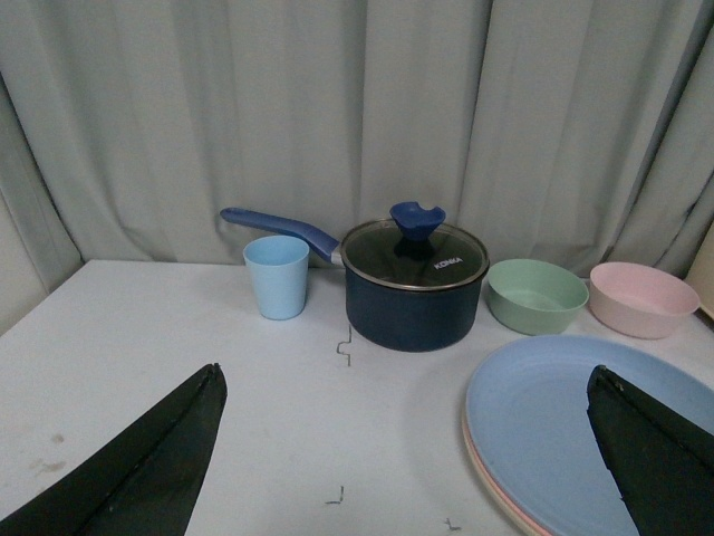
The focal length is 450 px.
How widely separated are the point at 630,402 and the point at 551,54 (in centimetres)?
47.9

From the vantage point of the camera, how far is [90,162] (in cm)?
55.1

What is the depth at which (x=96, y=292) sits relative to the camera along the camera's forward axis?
1.935 feet

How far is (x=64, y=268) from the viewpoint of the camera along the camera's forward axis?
2.022 feet

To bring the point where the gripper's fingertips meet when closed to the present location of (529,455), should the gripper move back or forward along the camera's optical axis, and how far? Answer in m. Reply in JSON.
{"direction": "forward", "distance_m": 0.270}

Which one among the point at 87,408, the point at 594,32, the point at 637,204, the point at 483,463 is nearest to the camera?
the point at 483,463

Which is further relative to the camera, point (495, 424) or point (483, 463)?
point (495, 424)

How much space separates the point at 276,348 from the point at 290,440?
0.425 ft

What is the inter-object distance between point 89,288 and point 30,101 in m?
0.236

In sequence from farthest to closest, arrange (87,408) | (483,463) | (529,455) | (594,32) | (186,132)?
(186,132)
(594,32)
(87,408)
(529,455)
(483,463)

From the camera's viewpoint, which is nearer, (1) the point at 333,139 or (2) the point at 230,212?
(1) the point at 333,139

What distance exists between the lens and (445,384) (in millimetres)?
458

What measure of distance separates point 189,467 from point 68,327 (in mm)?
544

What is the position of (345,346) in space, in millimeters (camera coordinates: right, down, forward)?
(-13, 82, 509)

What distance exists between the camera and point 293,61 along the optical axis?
18.85 inches

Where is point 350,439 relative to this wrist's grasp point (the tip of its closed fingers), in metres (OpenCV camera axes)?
(-0.014, 0.126, 0.295)

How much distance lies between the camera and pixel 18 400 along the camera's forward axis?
43.3cm

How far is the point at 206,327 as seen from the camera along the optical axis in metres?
0.531

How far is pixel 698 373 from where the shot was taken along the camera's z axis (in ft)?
1.593

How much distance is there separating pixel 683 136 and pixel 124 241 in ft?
2.377

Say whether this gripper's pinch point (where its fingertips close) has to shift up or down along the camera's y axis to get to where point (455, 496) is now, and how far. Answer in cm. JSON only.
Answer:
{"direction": "down", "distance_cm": 15.3}

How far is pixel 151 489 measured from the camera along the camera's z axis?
7.2cm

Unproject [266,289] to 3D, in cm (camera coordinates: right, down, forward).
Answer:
(-10.5, 1.7, 51.4)

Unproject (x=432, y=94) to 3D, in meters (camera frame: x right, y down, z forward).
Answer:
(0.084, -0.200, 0.494)

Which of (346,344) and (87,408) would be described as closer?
(87,408)

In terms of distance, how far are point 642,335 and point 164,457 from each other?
23.22 inches

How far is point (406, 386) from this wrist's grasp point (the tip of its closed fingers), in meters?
0.367
